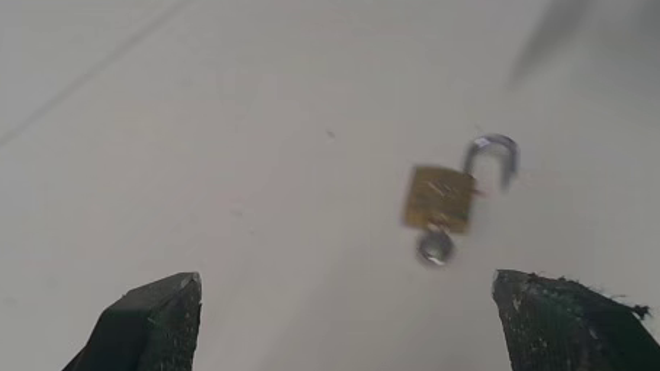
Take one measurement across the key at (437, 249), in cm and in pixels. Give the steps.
Real size: about 1.3 cm
Opposite edges: (417, 249), (453, 249)
Size in pixels = 453 - 417 = 36 px
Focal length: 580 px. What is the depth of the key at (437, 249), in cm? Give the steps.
Distance = focal length * real size / size in pixels = 580 * 1.3 / 36 = 20.9 cm
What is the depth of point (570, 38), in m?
0.28
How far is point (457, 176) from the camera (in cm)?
22.7
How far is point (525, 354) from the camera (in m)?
0.09
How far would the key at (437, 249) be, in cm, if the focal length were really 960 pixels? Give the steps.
Distance = focal length * real size / size in pixels = 960 * 1.3 / 36 = 34.7 cm
